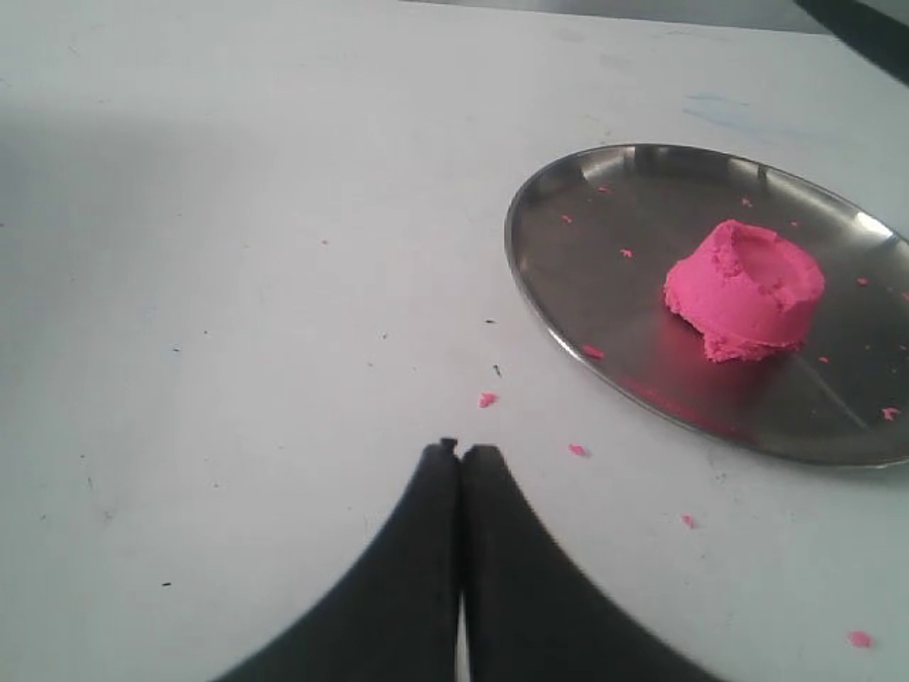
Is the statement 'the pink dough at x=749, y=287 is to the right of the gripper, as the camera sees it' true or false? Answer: true
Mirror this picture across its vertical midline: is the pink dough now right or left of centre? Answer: left
